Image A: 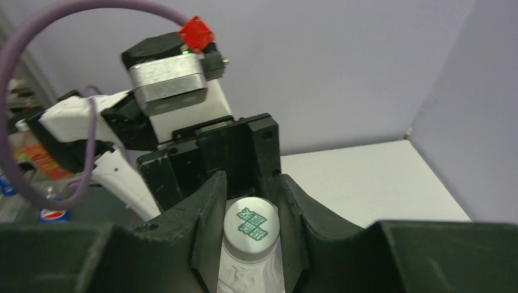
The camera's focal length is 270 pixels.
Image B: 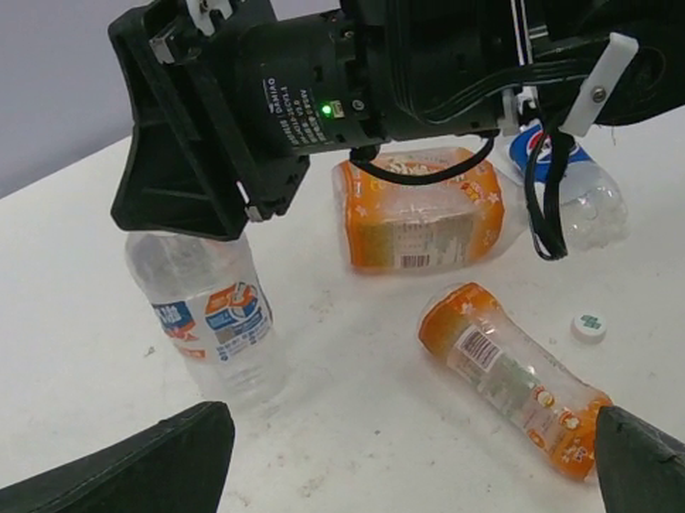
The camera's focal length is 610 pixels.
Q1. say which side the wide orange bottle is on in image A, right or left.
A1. Left.

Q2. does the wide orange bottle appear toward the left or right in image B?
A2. Right.

